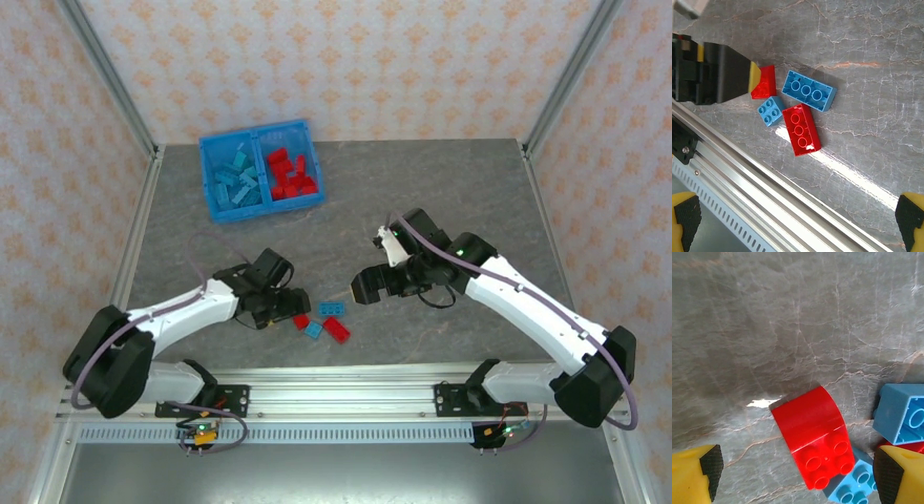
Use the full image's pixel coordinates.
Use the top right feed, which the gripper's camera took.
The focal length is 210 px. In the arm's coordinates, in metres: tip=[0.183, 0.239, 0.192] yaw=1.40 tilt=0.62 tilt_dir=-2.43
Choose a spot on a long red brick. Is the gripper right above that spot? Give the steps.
Long red brick: pixel (802, 129)
Going straight down, the gripper lands at: (868, 144)
Offset right in the image ≈ -0.082 m
Offset up in the image ≈ 0.016 m
Image right, in the arm's axes = (cos(yaw), sin(yaw)) = (cos(1.40), sin(1.40)) = (0.170, 0.985)
Image up, in the arm's axes = (-sin(yaw), cos(yaw)) = (-0.985, 0.170)
Move = offset right × image right + offset up × image up = -0.082 × (0.170, 0.985) + 0.016 × (-0.985, 0.170) = (-0.030, -0.078) m
Target = tip + move = (0.183, 0.239) + (-0.030, -0.078) = (0.153, 0.161) m
Length of the move = √((-0.030)² + (-0.078)²) = 0.084 m
Lined up (within 0.02 m)? 0.084 ≥ 0.02, so no
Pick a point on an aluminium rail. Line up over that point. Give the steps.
Aluminium rail: pixel (784, 194)
Going straight down, the gripper lands at: (868, 144)
Offset right in the image ≈ -0.122 m
Offset up in the image ≈ -0.088 m
Image right, in the arm's axes = (cos(yaw), sin(yaw)) = (cos(1.40), sin(1.40)) = (0.170, 0.985)
Image up, in the arm's axes = (-sin(yaw), cos(yaw)) = (-0.985, 0.170)
Move = offset right × image right + offset up × image up = -0.122 × (0.170, 0.985) + (-0.088) × (-0.985, 0.170) = (0.066, -0.135) m
Target = tip + move = (0.183, 0.239) + (0.066, -0.135) = (0.249, 0.104) m
Length of the move = √(0.066² + (-0.135)²) = 0.150 m
Lined up before moving (within 0.02 m)? 0.150 ≥ 0.02, so no
